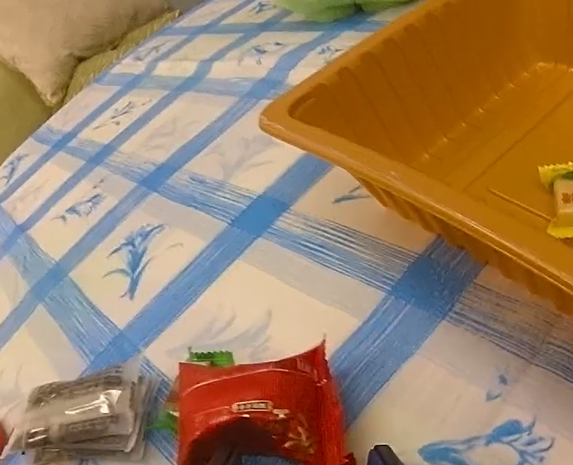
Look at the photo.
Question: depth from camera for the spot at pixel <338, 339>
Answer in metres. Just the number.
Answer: 0.211

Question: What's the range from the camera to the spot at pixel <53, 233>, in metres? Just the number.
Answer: 0.395

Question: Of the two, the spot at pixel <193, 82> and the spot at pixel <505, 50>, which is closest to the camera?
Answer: spot at pixel <505, 50>

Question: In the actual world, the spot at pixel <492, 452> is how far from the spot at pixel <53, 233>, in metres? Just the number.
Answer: 0.363

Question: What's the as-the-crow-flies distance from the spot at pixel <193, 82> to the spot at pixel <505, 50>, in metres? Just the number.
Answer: 0.308

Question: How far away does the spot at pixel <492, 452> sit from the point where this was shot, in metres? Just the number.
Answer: 0.151

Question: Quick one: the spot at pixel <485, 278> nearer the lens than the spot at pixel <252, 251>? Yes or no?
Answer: Yes

